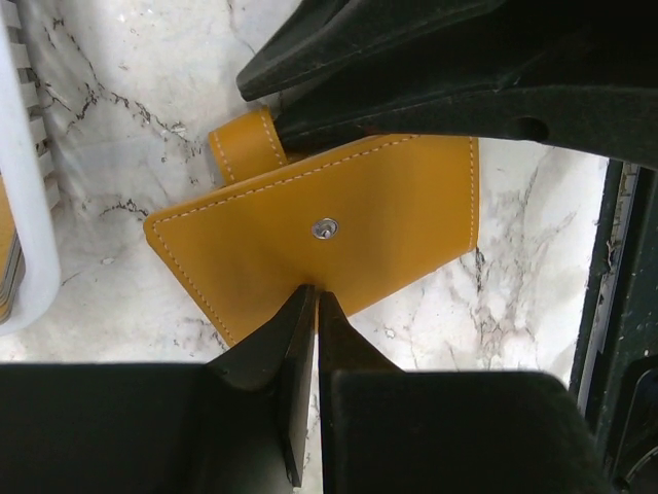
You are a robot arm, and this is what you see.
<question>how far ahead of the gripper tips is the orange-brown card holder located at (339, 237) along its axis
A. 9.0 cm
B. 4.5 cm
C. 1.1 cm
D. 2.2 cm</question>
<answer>C</answer>
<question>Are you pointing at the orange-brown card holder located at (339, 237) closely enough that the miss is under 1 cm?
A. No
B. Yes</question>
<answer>A</answer>
